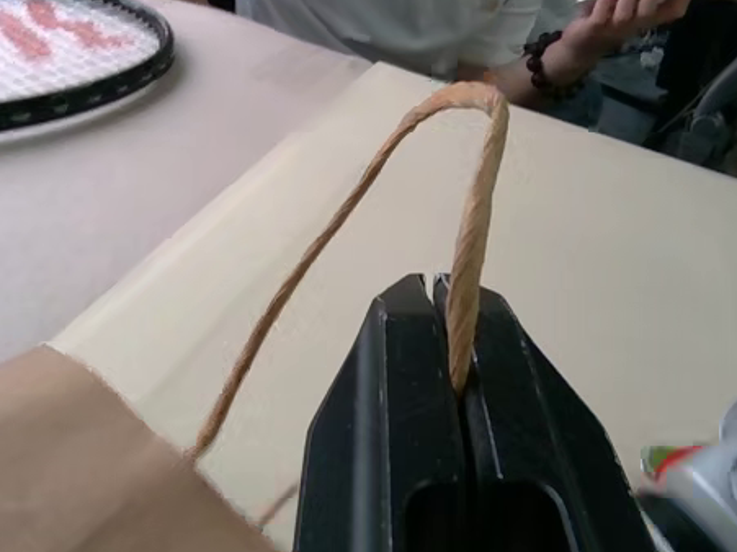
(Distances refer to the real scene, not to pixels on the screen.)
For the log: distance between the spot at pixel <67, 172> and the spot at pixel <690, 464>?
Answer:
Roughly 340 mm in a straight line.
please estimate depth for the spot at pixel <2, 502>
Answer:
About 200 mm.
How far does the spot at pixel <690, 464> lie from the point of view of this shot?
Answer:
199 mm or so.
